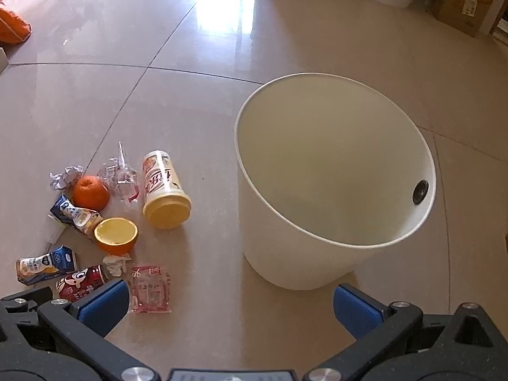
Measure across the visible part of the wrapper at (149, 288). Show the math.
True span ≈ 8.3 cm
Endpoints: (149, 265), (150, 313)
Span in the image = √((150 − 149)² + (313 − 265)²) = 48 px
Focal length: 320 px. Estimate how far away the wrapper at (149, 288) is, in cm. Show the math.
Depth = focal length × true span / span in the image = 320 × 8.3 / 48 = 55.3 cm
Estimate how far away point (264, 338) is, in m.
0.510
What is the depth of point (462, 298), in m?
0.560
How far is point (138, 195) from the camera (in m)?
0.606
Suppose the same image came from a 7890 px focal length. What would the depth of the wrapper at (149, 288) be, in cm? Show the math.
Depth = focal length × true span / span in the image = 7890 × 8.3 / 48 = 1364.3 cm
